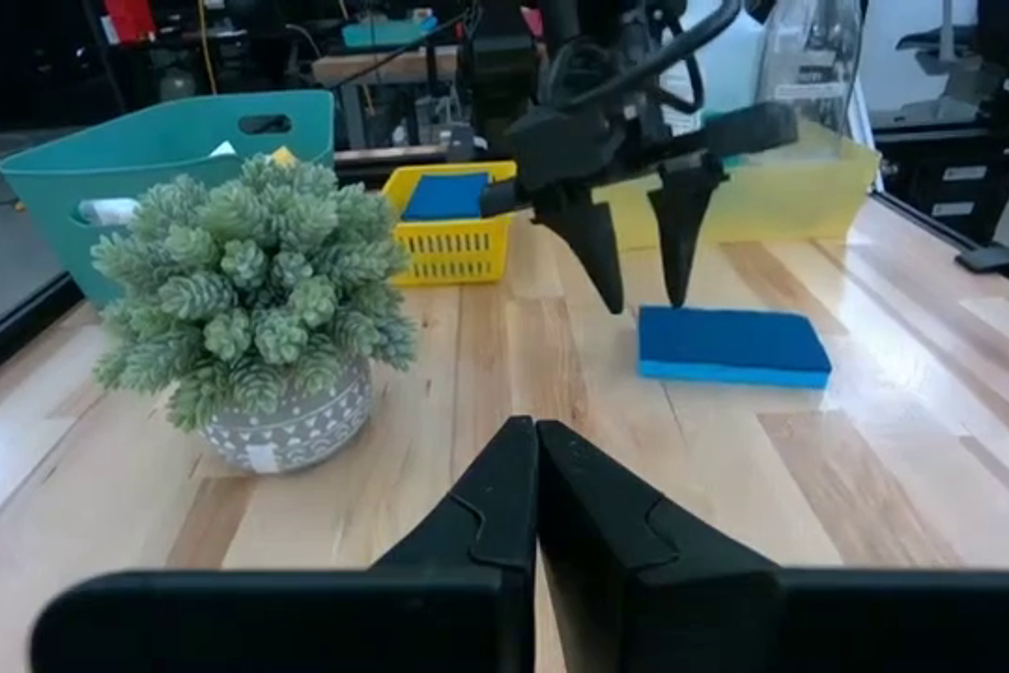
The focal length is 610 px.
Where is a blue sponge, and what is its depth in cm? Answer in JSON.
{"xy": [731, 346], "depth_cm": 35.7}
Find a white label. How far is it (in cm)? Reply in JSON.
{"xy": [959, 174], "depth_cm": 68.6}
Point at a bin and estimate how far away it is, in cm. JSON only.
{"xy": [150, 146], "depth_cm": 58.7}
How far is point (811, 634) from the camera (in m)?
0.035
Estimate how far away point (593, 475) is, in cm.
8.0
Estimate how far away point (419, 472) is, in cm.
30.5
